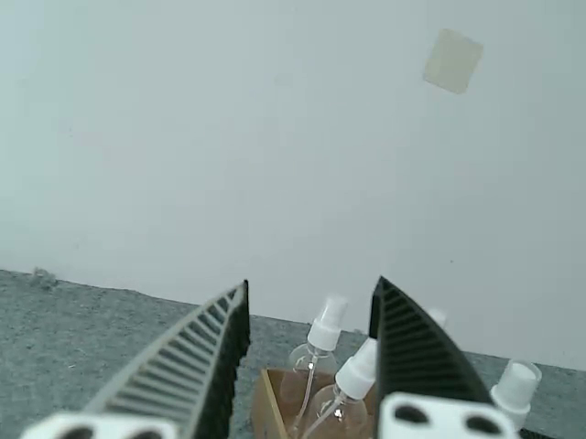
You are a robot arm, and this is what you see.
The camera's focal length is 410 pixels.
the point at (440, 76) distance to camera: 51 centimetres
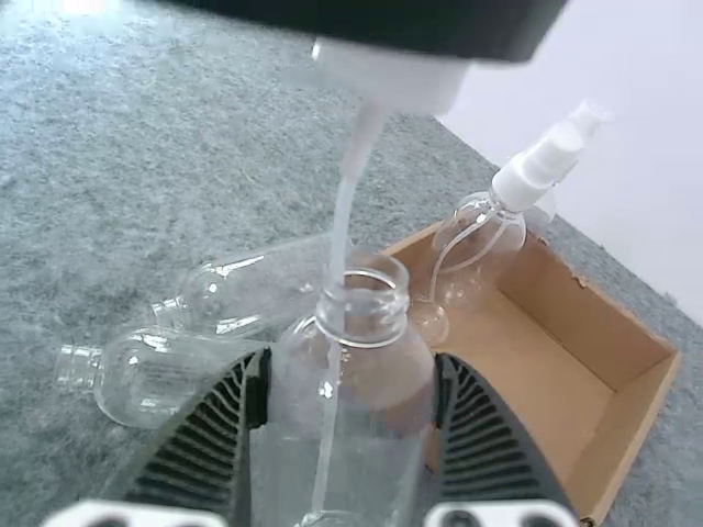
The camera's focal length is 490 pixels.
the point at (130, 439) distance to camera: 21 centimetres
